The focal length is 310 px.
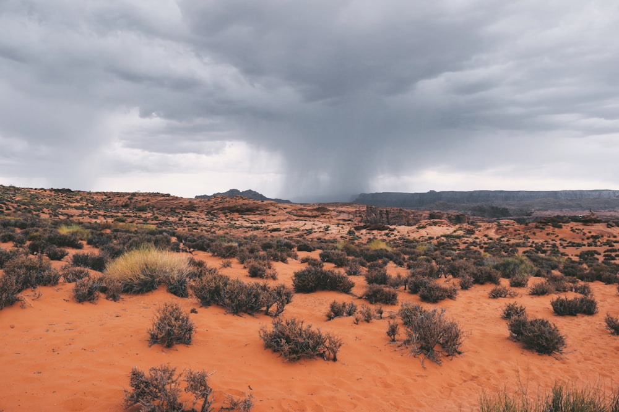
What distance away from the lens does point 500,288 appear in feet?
35.1

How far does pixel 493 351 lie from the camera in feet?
19.9

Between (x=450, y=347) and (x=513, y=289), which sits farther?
(x=513, y=289)

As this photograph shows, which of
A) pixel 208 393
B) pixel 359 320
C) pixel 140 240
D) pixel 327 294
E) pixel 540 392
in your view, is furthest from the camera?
pixel 140 240

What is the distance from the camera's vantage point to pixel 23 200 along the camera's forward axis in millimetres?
40094

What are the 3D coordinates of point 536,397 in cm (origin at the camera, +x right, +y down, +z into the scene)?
(322, 271, 438)

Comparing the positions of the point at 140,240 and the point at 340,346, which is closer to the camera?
the point at 340,346

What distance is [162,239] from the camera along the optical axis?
1549 centimetres

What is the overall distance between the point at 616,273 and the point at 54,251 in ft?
81.3

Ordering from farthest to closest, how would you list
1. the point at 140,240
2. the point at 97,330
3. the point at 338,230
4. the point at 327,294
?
the point at 338,230
the point at 140,240
the point at 327,294
the point at 97,330

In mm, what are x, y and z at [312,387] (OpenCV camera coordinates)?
(48, 2564, 4367)

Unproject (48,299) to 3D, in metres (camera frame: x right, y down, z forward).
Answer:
(-5.50, 1.96, 6.52)

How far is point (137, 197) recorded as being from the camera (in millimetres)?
74500

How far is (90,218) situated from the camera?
3359 cm

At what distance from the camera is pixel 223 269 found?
38.2ft

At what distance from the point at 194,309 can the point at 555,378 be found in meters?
6.79

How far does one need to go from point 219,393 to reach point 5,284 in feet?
17.0

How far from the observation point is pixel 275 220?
57.4m

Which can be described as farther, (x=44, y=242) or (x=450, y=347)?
(x=44, y=242)

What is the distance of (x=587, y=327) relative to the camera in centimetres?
766

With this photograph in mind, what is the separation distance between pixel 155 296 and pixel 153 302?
0.48 meters

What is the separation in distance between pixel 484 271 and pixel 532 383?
8.71 meters

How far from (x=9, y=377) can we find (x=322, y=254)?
12.7 meters
